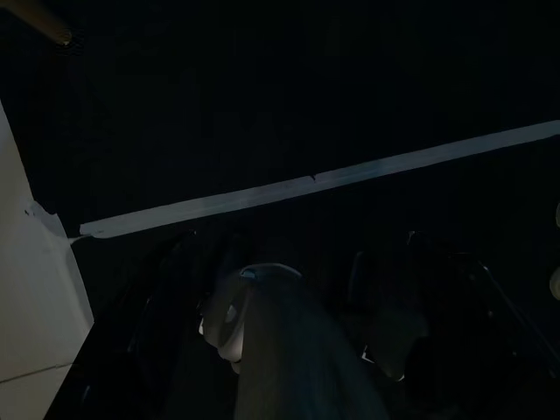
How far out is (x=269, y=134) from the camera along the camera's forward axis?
67.5 centimetres

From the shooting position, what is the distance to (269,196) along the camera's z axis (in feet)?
2.264

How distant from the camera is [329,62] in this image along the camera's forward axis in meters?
0.668

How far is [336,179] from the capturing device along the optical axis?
701 mm

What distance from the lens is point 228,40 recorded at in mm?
646

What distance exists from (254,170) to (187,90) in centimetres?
18.7

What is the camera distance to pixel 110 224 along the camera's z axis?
2.168 feet

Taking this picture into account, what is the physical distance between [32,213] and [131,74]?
12.03 inches

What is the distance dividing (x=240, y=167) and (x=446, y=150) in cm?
41.5

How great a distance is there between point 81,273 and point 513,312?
2.412 feet

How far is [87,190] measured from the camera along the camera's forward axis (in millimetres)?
648

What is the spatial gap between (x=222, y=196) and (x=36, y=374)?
496 mm

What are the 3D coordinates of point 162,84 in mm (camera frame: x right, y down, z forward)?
(-217, -224, 648)

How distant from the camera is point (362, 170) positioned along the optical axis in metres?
0.704

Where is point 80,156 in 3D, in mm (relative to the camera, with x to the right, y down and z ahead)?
(-361, -93, 639)

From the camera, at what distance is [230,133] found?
0.667 m

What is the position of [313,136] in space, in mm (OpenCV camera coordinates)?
(60, -139, 693)

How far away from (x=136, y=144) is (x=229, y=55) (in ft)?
0.771
